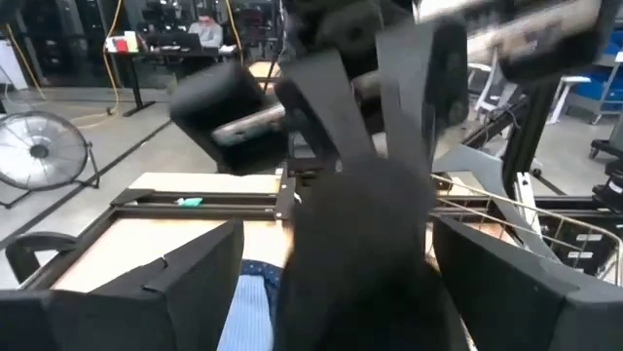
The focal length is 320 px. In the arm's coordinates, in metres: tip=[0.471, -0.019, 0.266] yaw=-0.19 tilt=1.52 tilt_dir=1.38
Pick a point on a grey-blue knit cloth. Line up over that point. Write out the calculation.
Grey-blue knit cloth: pixel (247, 330)
Where the gripper would land: (342, 233)
Gap right in the image ≈ -0.086 m
Gap up in the image ≈ 0.176 m (as if seen from straight overhead; perspective puts the point's pixel below the landing spot)
Image right, in the arm's axes = (cos(yaw), sin(yaw)) = (cos(-0.19), sin(-0.19)) = (0.982, -0.189)
Image up, in the arm's axes = (-sin(yaw), cos(yaw)) = (0.189, 0.982)
Move = gap right × image right + gap up × image up = -0.086 × (0.982, -0.189) + 0.176 × (0.189, 0.982) = (-0.051, 0.189) m
Target = tip + move = (0.471, -0.019) + (-0.051, 0.189) = (0.420, 0.170) m
Distance to move = √((-0.051)² + 0.189²) = 0.196 m
Lined up before moving (within 0.02 m)? 0.196 ≥ 0.02, so no
